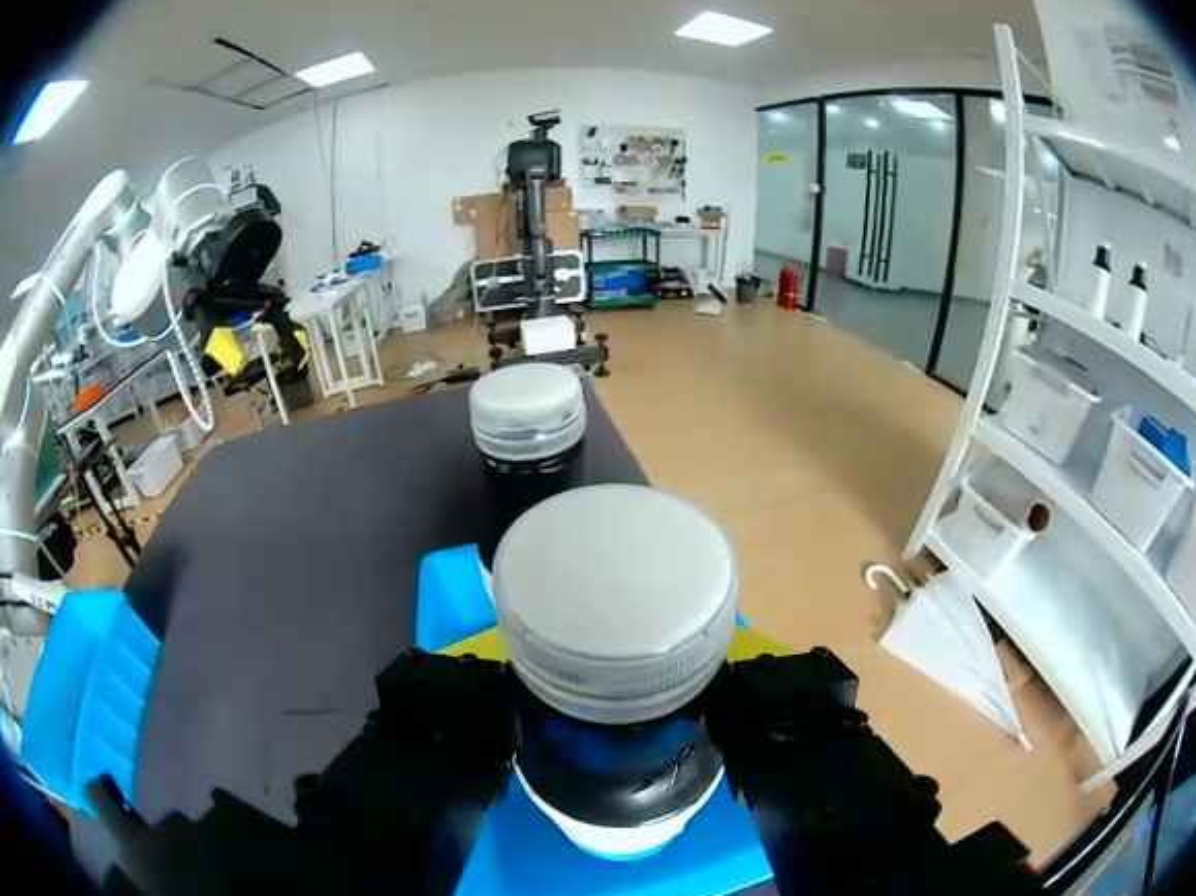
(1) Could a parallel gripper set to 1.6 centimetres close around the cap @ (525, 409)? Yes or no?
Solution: No
